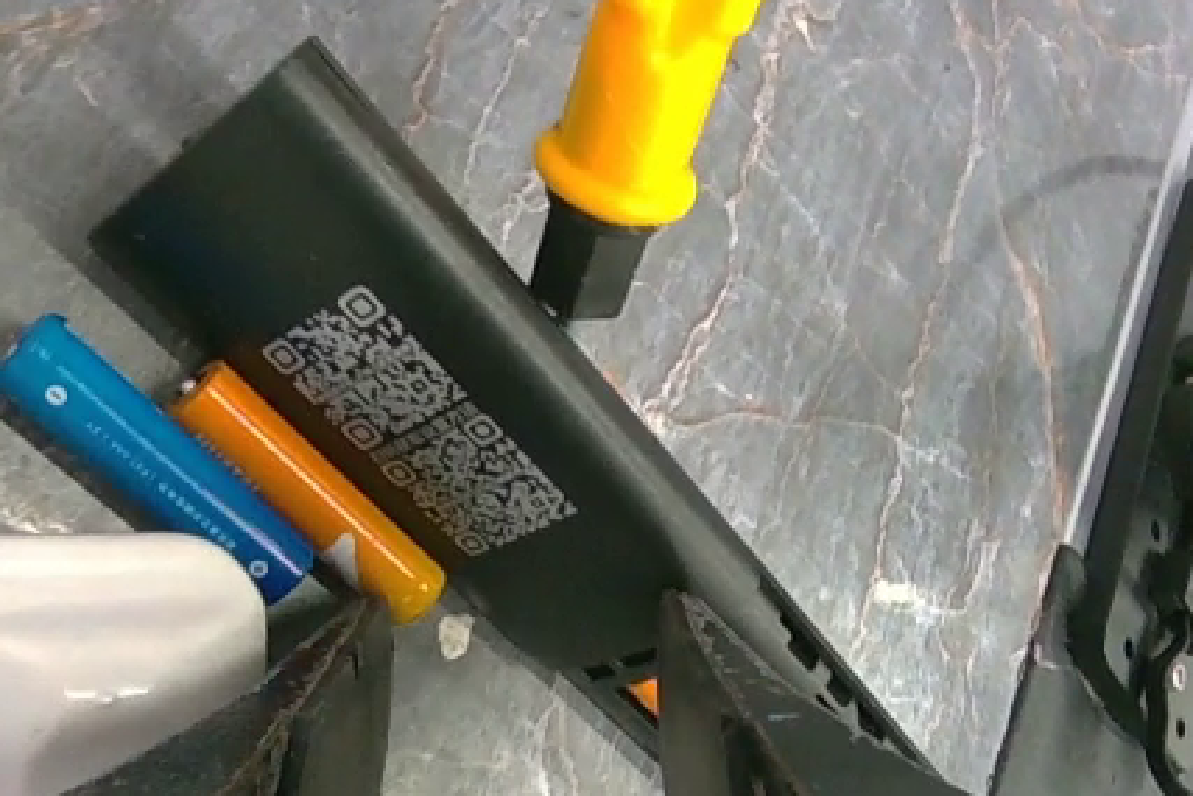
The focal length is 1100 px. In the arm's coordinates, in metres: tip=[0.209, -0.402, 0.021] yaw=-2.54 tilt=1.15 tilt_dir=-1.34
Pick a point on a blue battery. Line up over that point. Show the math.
Blue battery: at (71, 392)
Going straight down, the gripper lands at: (446, 631)
Error right in the picture: about -0.057 m
Error up in the picture: about 0.026 m
Picture right, in the arm's axes = (cos(yaw), sin(yaw)) = (cos(-2.54), sin(-2.54)) = (-0.824, -0.566)
Picture up, in the arm's axes = (-sin(yaw), cos(yaw)) = (0.566, -0.824)
Move = error right * picture right + error up * picture up = -0.057 * (-0.824, -0.566) + 0.026 * (0.566, -0.824) = (0.062, 0.011) m
Target = tip + move = (0.209, -0.402) + (0.062, 0.011) = (0.271, -0.391) m
Distance to move = sqrt(0.062^2 + 0.011^2) = 0.063 m
Lined up before moving (within 0.02 m)? 0.063 >= 0.02, so no
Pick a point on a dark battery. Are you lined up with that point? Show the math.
Dark battery: at (300, 244)
Going straight down, the gripper lands at: (446, 631)
Error right in the picture: about -0.040 m
Error up in the picture: about 0.042 m
Picture right, in the arm's axes = (cos(yaw), sin(yaw)) = (cos(-2.54), sin(-2.54)) = (-0.824, -0.566)
Picture up, in the arm's axes = (-sin(yaw), cos(yaw)) = (0.566, -0.824)
Move = error right * picture right + error up * picture up = -0.040 * (-0.824, -0.566) + 0.042 * (0.566, -0.824) = (0.057, -0.012) m
Target = tip + move = (0.209, -0.402) + (0.057, -0.012) = (0.266, -0.414) m
Distance to move = sqrt(0.057^2 + (-0.012)^2) = 0.058 m
Lined up (within 0.02 m)? 0.058 >= 0.02, so no
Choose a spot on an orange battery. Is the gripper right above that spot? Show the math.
Orange battery: at (219, 406)
Going straight down, the gripper lands at: (446, 631)
Error right in the picture: about -0.041 m
Error up in the picture: about 0.027 m
Picture right, in the arm's axes = (cos(yaw), sin(yaw)) = (cos(-2.54), sin(-2.54)) = (-0.824, -0.566)
Picture up, in the arm's axes = (-sin(yaw), cos(yaw)) = (0.566, -0.824)
Move = error right * picture right + error up * picture up = -0.041 * (-0.824, -0.566) + 0.027 * (0.566, -0.824) = (0.049, 0.001) m
Target = tip + move = (0.209, -0.402) + (0.049, 0.001) = (0.258, -0.401) m
Distance to move = sqrt(0.049^2 + 0.001^2) = 0.049 m
Lined up (within 0.02 m)? 0.049 >= 0.02, so no
